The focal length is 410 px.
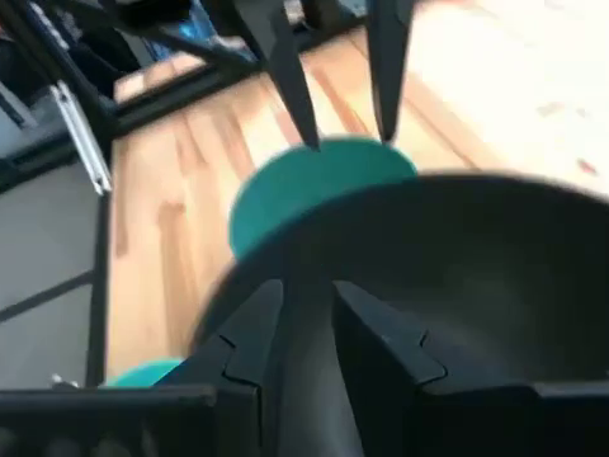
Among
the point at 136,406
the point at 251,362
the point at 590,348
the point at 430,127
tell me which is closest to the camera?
the point at 136,406

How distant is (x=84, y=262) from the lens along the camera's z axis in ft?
5.418

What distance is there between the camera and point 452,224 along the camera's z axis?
176 millimetres

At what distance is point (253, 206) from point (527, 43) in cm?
37.0

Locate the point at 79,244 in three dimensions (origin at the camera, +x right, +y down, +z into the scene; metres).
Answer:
(-0.976, 0.069, 1.730)

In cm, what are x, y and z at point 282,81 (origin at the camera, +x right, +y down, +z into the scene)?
(-0.8, -5.2, 14.8)

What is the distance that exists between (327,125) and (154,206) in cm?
22.4

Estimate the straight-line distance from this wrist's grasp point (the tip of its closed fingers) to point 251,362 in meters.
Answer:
0.048

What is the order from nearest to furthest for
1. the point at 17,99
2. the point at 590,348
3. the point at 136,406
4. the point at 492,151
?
the point at 136,406, the point at 590,348, the point at 492,151, the point at 17,99

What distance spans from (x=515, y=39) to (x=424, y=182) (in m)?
0.416

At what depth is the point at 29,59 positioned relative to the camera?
48.8 cm

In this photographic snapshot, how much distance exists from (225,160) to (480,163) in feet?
0.912

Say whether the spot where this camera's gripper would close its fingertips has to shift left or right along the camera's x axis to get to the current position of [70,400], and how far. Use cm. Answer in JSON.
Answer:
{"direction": "left", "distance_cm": 2.3}

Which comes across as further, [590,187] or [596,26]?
[596,26]

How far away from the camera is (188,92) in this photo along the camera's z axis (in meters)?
0.593

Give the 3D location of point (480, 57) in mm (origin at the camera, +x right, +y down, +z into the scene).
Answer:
(199, -195, 482)

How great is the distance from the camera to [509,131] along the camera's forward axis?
0.401 meters

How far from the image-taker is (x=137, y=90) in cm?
67.0

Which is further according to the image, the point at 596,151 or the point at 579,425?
the point at 596,151

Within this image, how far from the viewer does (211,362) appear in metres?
0.063

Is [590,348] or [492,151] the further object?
[492,151]

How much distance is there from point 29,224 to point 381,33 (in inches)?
88.55

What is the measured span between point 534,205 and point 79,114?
54.8 cm

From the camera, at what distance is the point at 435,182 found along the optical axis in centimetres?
17.1

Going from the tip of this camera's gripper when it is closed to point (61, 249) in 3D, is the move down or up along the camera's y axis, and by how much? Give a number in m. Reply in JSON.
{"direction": "down", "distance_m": 0.074}

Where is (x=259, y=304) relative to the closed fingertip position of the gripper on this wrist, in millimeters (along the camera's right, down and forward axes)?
(-13, -2, -22)

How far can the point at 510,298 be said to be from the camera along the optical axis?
171 mm
